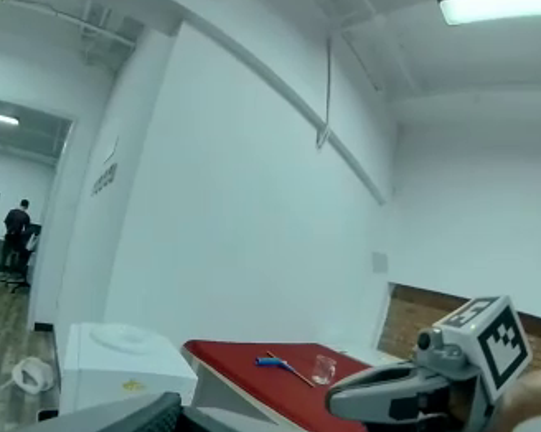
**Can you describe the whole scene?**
A red-topped table with a clear cup, a blue object and a thin stick on it stands near a large white wall, with a white boxy object to its left. Parts of grippers are visible along the bottom, and one at the right has a black and white square marker on it. Through an opening on the far left, a person in dark clothes can be seen in another area with a wooden-looking floor.

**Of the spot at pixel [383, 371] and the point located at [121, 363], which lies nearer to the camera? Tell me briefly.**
Looks like the spot at pixel [383, 371].

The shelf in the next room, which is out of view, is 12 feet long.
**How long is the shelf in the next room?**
The shelf is 12 feet long.

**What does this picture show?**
It shows a white-walled room with a red-topped table holding a clear cup and a blue item, seen from a camera beside a gripper.

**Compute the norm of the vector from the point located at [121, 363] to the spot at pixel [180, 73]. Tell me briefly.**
Straight line: 1.09 m.

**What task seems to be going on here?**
Possibly handling small items on a table

